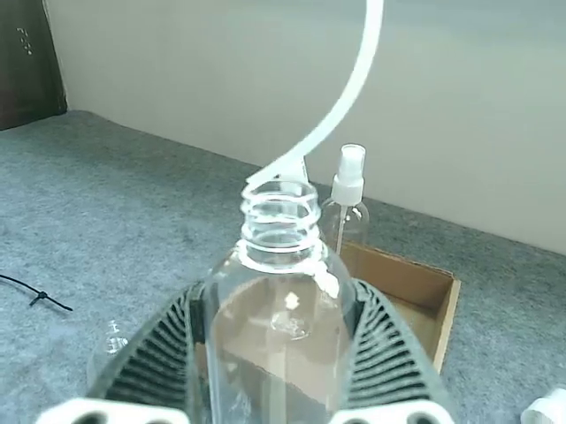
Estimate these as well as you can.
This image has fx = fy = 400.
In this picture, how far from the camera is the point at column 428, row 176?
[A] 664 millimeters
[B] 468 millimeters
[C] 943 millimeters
[B] 468 millimeters
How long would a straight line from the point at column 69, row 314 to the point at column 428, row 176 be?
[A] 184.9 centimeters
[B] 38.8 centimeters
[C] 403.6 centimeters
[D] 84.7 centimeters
[B] 38.8 centimeters
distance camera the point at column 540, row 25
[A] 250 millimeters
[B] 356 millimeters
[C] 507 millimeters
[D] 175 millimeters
[B] 356 millimeters
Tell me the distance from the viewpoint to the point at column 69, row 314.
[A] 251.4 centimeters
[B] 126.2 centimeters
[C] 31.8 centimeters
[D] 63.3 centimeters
[C] 31.8 centimeters
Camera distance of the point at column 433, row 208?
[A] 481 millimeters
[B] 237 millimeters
[A] 481 millimeters
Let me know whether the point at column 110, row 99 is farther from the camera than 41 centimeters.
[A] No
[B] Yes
[B] Yes
